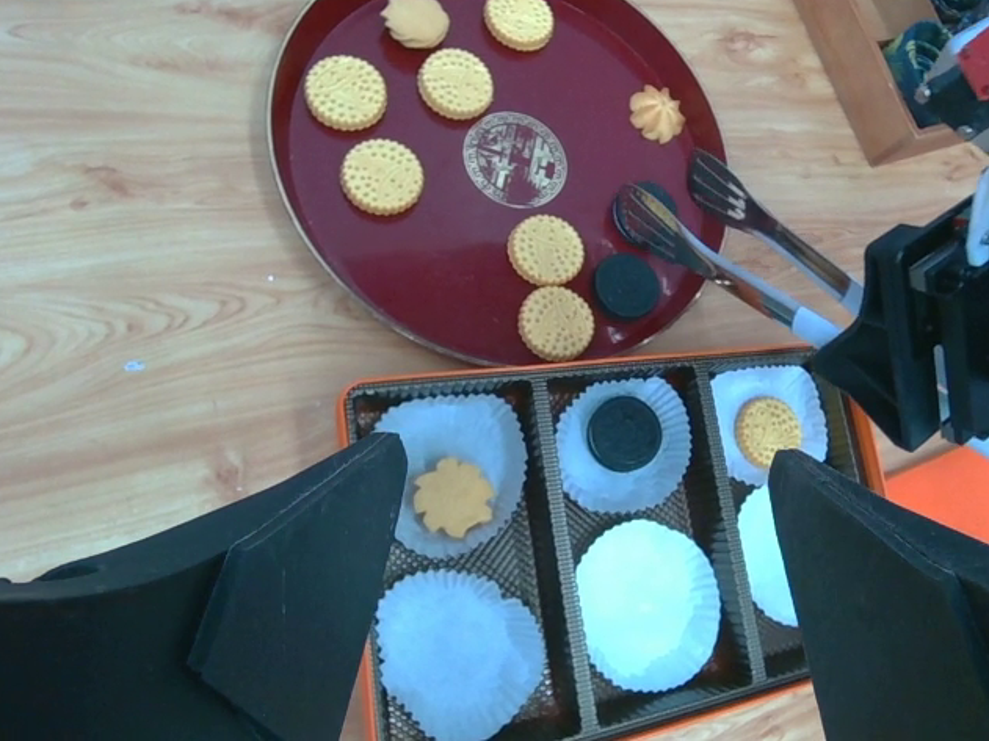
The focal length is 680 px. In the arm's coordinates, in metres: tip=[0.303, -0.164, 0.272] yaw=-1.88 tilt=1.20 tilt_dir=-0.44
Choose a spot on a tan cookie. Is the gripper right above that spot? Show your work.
Tan cookie: pixel (452, 491)
Going straight down, the gripper lands at: (444, 529)
Gap right in the image ≈ 0.002 m
Gap up in the image ≈ 0.021 m
Image right, in the arm's axes = (cos(yaw), sin(yaw)) = (cos(-1.88), sin(-1.88)) = (-0.304, -0.953)
Image up, in the arm's axes = (-sin(yaw), cos(yaw)) = (0.953, -0.304)
Move = gap right · image right + gap up · image up = 0.002 · (-0.304, -0.953) + 0.021 · (0.953, -0.304) = (0.019, -0.008) m
New position = tip + move = (0.303, -0.164) + (0.019, -0.008) = (0.322, -0.172) m
Length of the move = √(0.019² + (-0.008)²) = 0.021 m
Lined up (within 0.02 m)? 0.021 ≥ 0.02, so no
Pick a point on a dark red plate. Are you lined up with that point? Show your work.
Dark red plate: pixel (554, 146)
Going straight down, the gripper lands at: (444, 529)
Gap right in the image ≈ 0.052 m
Gap up in the image ≈ 0.258 m
Image right, in the arm's axes = (cos(yaw), sin(yaw)) = (cos(-1.88), sin(-1.88)) = (-0.304, -0.953)
Image up, in the arm's axes = (-sin(yaw), cos(yaw)) = (0.953, -0.304)
Move = gap right · image right + gap up · image up = 0.052 · (-0.304, -0.953) + 0.258 · (0.953, -0.304) = (0.230, -0.128) m
New position = tip + move = (0.303, -0.164) + (0.230, -0.128) = (0.533, -0.292) m
Length of the move = √(0.230² + (-0.128)²) = 0.263 m
Lined up (within 0.02 m)? 0.263 ≥ 0.02, so no
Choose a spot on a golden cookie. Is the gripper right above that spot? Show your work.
Golden cookie: pixel (342, 83)
Going straight down, the gripper lands at: (444, 529)
Gap right in the image ≈ -0.087 m
Gap up in the image ≈ 0.261 m
Image right, in the arm's axes = (cos(yaw), sin(yaw)) = (cos(-1.88), sin(-1.88)) = (-0.304, -0.953)
Image up, in the arm's axes = (-sin(yaw), cos(yaw)) = (0.953, -0.304)
Move = gap right · image right + gap up · image up = -0.087 · (-0.304, -0.953) + 0.261 · (0.953, -0.304) = (0.275, 0.004) m
New position = tip + move = (0.303, -0.164) + (0.275, 0.004) = (0.578, -0.160) m
Length of the move = √(0.275² + 0.004²) = 0.275 m
Lined up (within 0.02 m)? 0.275 ≥ 0.02, so no
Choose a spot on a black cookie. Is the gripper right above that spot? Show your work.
Black cookie: pixel (623, 434)
Going straight down, the gripper lands at: (444, 529)
Gap right in the image ≈ 0.104 m
Gap up in the image ≈ 0.062 m
Image right, in the arm's axes = (cos(yaw), sin(yaw)) = (cos(-1.88), sin(-1.88)) = (-0.304, -0.953)
Image up, in the arm's axes = (-sin(yaw), cos(yaw)) = (0.953, -0.304)
Move = gap right · image right + gap up · image up = 0.104 · (-0.304, -0.953) + 0.062 · (0.953, -0.304) = (0.027, -0.118) m
New position = tip + move = (0.303, -0.164) + (0.027, -0.118) = (0.330, -0.282) m
Length of the move = √(0.027² + (-0.118)²) = 0.121 m
Lined up (within 0.02 m)? 0.121 ≥ 0.02, so no
